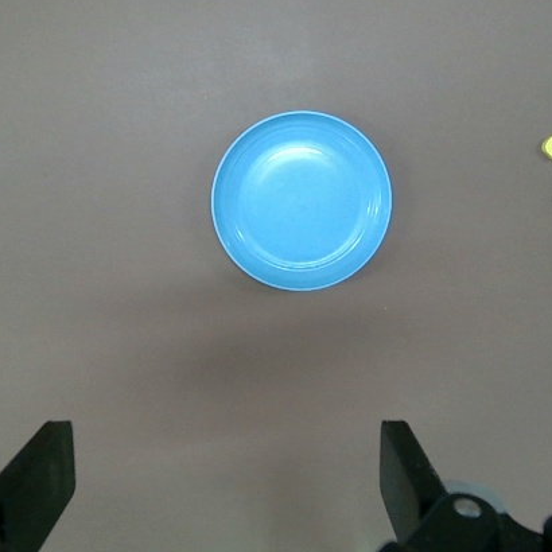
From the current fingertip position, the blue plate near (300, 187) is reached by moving 0.054 m to the right, 0.078 m up and 0.431 m forward.
